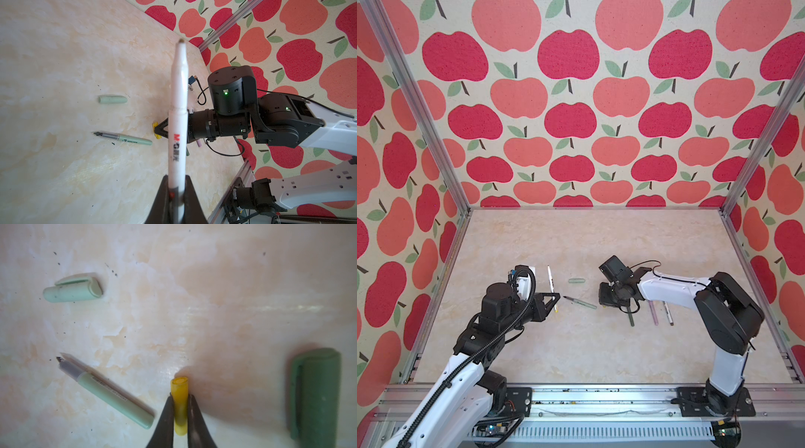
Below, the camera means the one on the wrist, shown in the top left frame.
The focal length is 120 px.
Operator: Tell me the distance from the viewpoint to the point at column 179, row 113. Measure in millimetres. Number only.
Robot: 62
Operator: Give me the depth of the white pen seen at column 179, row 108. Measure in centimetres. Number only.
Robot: 6.1
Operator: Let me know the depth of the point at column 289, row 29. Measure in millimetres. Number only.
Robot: 595
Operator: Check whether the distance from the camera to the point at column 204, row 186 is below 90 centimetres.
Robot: Yes
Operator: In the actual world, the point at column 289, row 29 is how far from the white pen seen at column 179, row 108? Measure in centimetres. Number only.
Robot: 83.8
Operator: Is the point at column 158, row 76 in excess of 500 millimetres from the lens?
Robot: No
